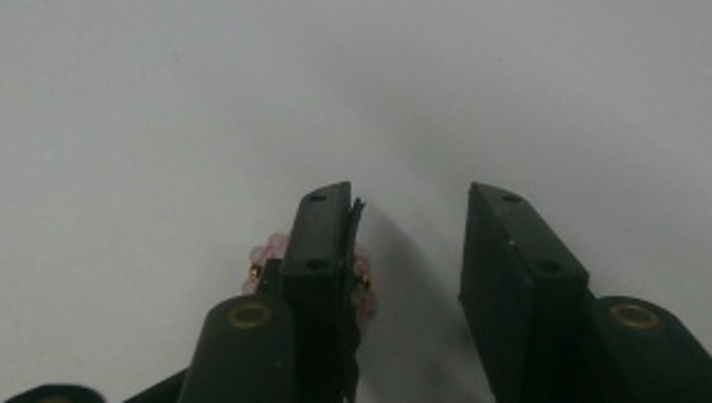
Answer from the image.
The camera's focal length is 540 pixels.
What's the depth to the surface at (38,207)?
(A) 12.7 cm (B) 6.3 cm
(A)

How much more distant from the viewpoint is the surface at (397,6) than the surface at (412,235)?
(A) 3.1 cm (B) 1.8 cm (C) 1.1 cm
(A)

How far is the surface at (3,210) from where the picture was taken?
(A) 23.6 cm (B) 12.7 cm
(B)

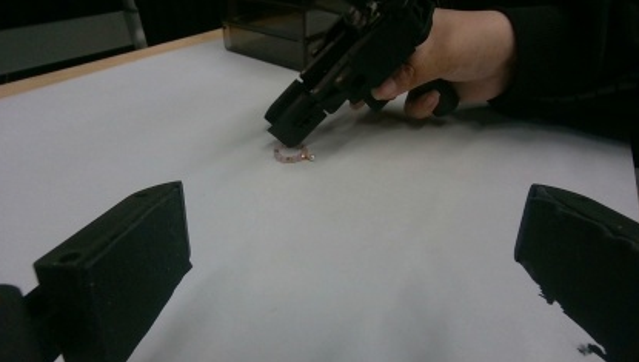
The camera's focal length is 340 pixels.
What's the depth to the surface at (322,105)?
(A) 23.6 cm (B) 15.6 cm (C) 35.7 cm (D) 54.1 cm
(A)

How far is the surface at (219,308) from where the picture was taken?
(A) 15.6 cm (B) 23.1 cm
(A)

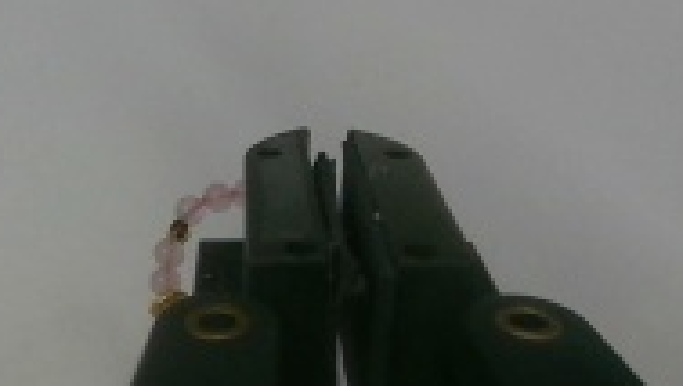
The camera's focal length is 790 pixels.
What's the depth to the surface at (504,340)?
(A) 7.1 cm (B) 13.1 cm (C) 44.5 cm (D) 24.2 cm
(A)

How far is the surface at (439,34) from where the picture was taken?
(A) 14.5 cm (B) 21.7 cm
(B)

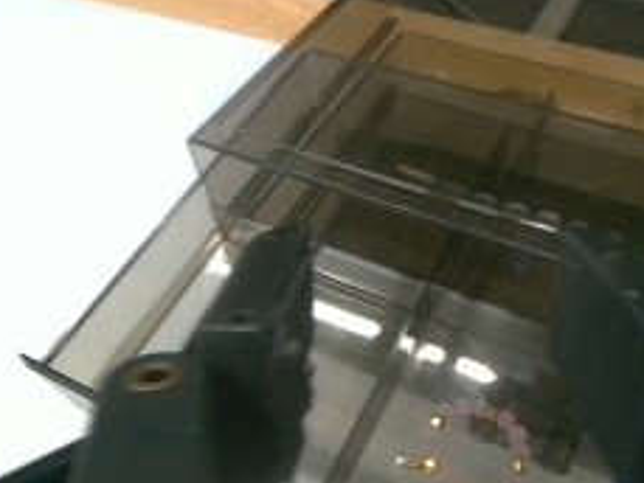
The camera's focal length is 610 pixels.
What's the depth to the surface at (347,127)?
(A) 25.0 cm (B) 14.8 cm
(A)

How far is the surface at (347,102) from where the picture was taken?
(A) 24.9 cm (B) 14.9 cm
(A)

